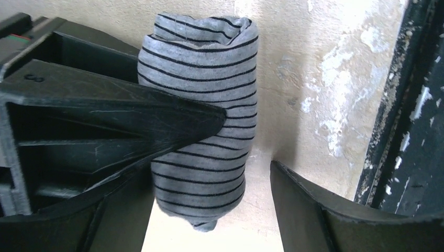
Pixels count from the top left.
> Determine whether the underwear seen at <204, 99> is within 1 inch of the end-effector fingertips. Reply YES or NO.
NO
